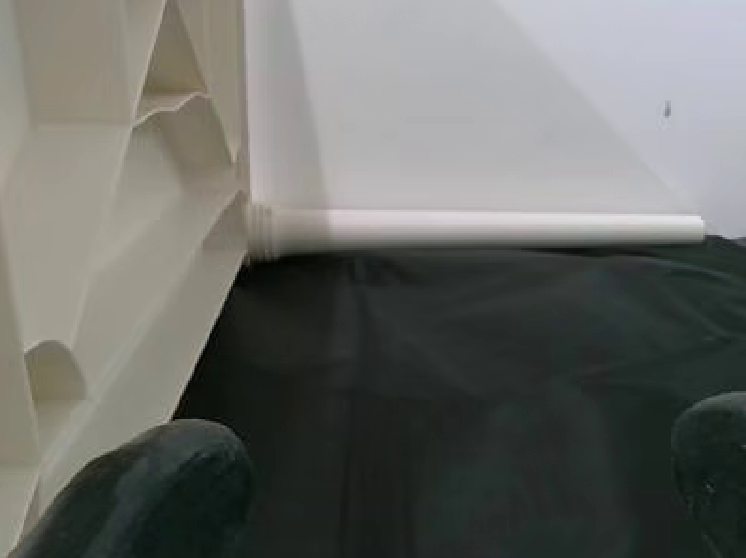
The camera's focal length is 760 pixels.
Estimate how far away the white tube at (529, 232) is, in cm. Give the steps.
Real span ≈ 40.6 cm
Endpoints: (250, 232), (703, 232)
Apparent span = 703 - 250 = 453 px
Distance from the camera = focal length × real span / apparent span = 760 × 40.6 / 453 = 68.1 cm
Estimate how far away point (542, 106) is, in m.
0.668
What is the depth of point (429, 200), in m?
0.688
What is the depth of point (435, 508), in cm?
27.4
